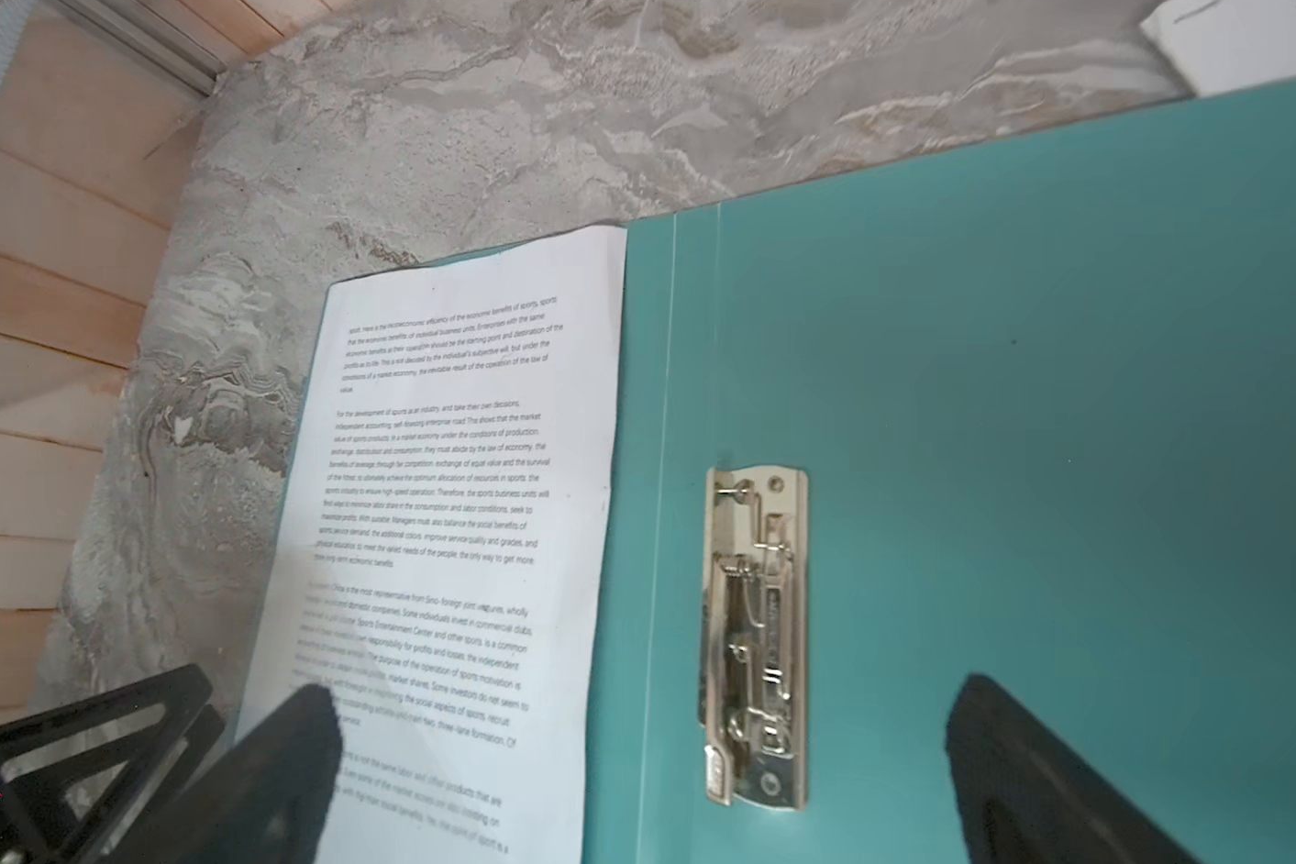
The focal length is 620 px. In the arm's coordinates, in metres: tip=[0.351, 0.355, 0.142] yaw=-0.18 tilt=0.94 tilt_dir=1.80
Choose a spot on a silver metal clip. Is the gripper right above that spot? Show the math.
Silver metal clip: at (756, 519)
Going straight down, the gripper lands at: (810, 663)
Error right in the picture ≈ -0.013 m
Error up in the picture ≈ 0.043 m
Picture right, in the arm's axes = (cos(yaw), sin(yaw)) = (cos(-0.18), sin(-0.18)) = (0.984, -0.179)
Picture up, in the arm's axes = (-sin(yaw), cos(yaw)) = (0.179, 0.984)
Move = error right * picture right + error up * picture up = -0.013 * (0.984, -0.179) + 0.043 * (0.179, 0.984) = (-0.005, 0.045) m
Goal = tip + move = (0.351, 0.355) + (-0.005, 0.045) = (0.346, 0.400) m
Distance to move = sqrt((-0.005)^2 + 0.045^2) = 0.045 m
Lined up (within 0.02 m)? 0.045 >= 0.02, so no
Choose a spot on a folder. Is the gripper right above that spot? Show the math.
Folder: at (1128, 378)
Going straight down, the gripper lands at: (810, 663)
Error right in the picture ≈ 0.100 m
Error up in the picture ≈ 0.073 m
Picture right, in the arm's axes = (cos(yaw), sin(yaw)) = (cos(-0.18), sin(-0.18)) = (0.984, -0.179)
Picture up, in the arm's axes = (-sin(yaw), cos(yaw)) = (0.179, 0.984)
Move = error right * picture right + error up * picture up = 0.100 * (0.984, -0.179) + 0.073 * (0.179, 0.984) = (0.111, 0.054) m
Goal = tip + move = (0.351, 0.355) + (0.111, 0.054) = (0.462, 0.409) m
Distance to move = sqrt(0.111^2 + 0.054^2) = 0.123 m
Lined up (within 0.02 m)? 0.123 >= 0.02, so no
